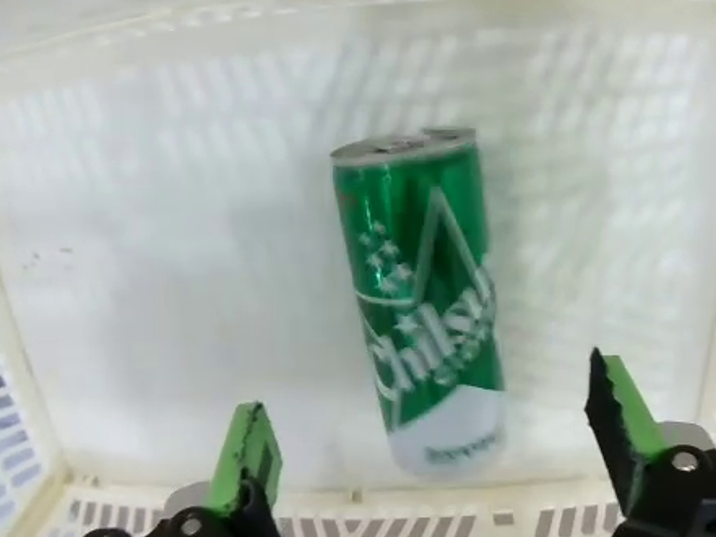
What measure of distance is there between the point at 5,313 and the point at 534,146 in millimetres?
276

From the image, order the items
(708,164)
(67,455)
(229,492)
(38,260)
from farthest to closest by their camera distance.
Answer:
(67,455) → (38,260) → (708,164) → (229,492)

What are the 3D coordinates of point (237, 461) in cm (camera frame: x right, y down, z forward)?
(-2.6, 4.1, 11.8)

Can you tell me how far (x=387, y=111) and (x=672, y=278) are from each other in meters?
0.144

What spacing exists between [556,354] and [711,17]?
0.162 meters

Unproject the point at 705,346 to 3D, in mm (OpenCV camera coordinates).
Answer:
(164, 38, 244)

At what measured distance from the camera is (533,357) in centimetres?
25.6

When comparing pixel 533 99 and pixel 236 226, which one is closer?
pixel 533 99

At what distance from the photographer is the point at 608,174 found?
0.729 ft

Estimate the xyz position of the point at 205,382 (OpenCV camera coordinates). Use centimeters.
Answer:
(-7.6, 5.6, 28.1)

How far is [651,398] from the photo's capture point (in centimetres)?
25.7

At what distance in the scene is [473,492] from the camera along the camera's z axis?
0.940ft

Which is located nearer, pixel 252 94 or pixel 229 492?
pixel 229 492

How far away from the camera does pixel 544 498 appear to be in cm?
27.3

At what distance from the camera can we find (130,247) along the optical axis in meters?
0.259

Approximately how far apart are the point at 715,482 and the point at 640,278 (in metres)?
0.167

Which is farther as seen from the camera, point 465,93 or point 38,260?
point 38,260

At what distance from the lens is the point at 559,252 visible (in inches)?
9.32

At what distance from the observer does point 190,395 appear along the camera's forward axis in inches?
11.23

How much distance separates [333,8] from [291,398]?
17.7cm

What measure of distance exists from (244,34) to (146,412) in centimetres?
19.7

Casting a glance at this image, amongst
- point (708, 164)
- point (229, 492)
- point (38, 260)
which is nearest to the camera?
point (229, 492)

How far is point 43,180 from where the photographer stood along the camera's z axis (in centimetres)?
25.2
